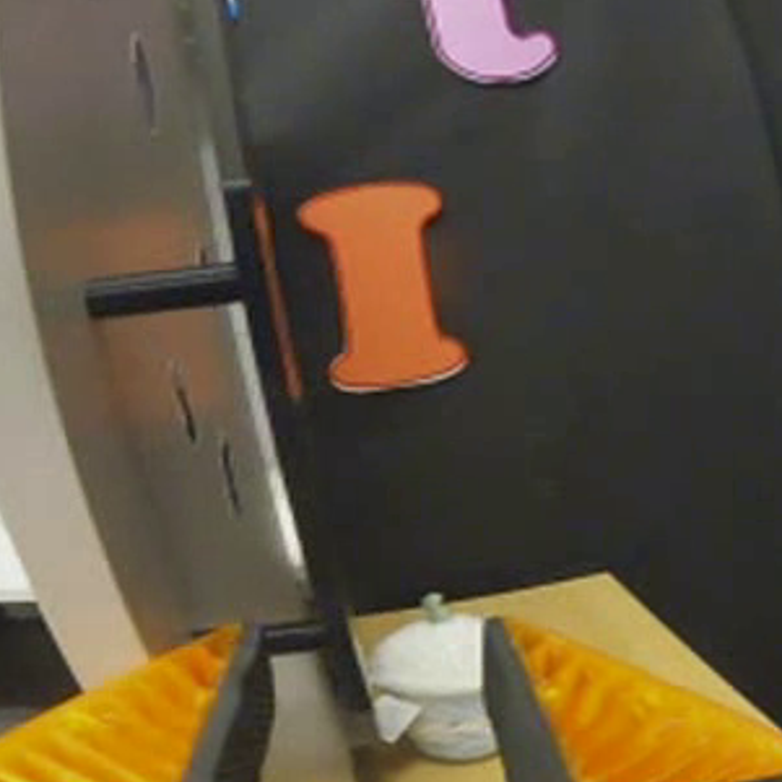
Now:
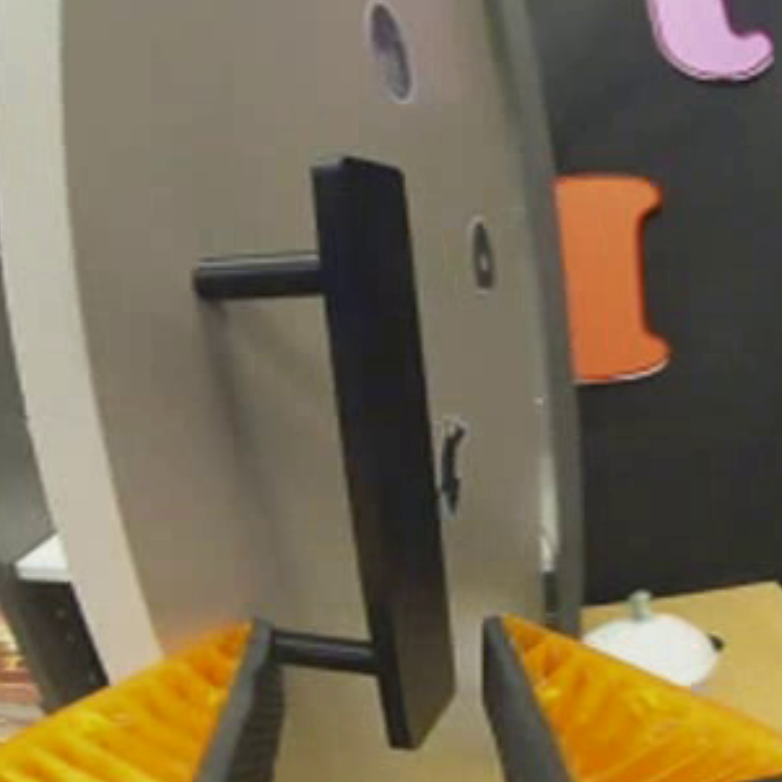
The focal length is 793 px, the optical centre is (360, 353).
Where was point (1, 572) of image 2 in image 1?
out of view
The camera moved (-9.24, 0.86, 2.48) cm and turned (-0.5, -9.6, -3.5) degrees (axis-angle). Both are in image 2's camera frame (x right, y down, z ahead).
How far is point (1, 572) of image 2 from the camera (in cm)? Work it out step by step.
Same point in image 1: out of view, so can't triangulate
Depth ≈ 38.7 cm
